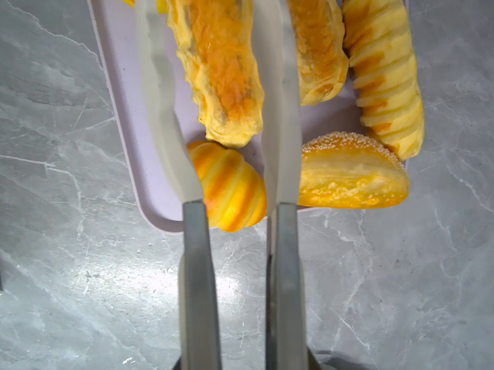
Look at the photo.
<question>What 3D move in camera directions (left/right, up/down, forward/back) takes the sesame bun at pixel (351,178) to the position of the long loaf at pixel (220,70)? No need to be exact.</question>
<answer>Left 10 centimeters; up 7 centimeters; back 1 centimeter.</answer>
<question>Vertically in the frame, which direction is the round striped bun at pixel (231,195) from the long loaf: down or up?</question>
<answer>Down.</answer>
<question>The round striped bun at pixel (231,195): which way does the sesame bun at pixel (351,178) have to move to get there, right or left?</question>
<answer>Left.</answer>
